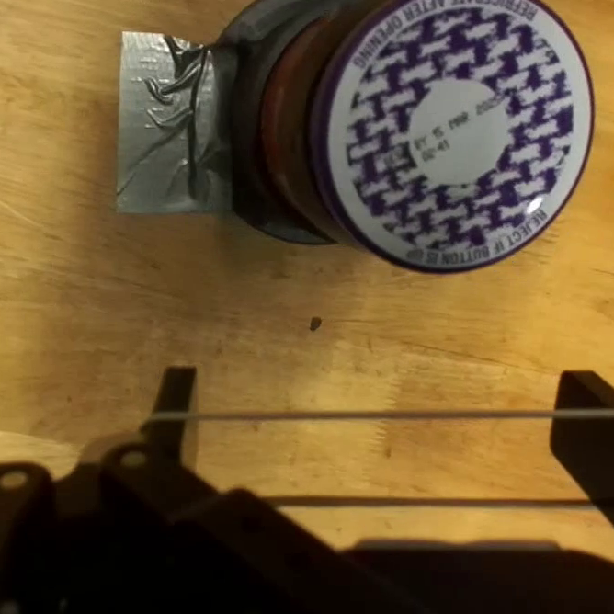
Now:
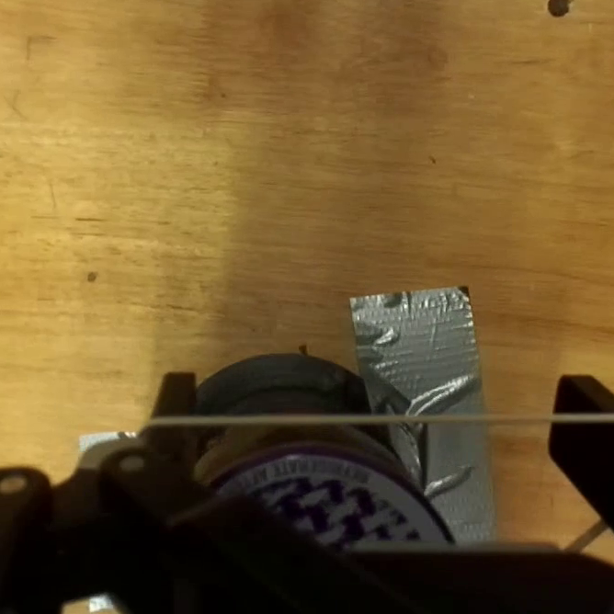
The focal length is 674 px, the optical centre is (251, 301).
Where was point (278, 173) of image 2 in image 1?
out of view
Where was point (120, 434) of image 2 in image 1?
[166, 38]
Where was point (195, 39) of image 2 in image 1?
out of view
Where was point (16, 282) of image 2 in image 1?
out of view
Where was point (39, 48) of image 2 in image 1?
out of view
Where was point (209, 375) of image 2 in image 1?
out of view
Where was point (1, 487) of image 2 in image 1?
on the gripper
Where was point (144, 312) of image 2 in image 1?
out of view
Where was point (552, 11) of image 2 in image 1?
out of view
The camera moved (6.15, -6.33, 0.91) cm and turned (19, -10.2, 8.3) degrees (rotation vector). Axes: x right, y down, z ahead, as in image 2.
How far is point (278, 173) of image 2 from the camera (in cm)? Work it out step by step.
In image 1: out of view, so can't triangulate
Estimated depth ≈ 28.2 cm
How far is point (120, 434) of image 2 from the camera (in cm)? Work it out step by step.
In image 1: (166, 38)
Lens distortion: small
Corrected for the turn = (166, 38) rotated by (-19, 10.2, -8.3) degrees = (270, 280)
Parallax in y = 280 - 434 = -154 px
Pixels from centre = 280 - 301 = -21 px
Depth = (focal length · move down - pixels from centre · move ahead) / parallax = (674 · (-6.33) - (-21) · 0.91) / (-154) = (-4266.42 - (-19.11)) / (-154) = -4247.31 / (-154) = 27.6 cm
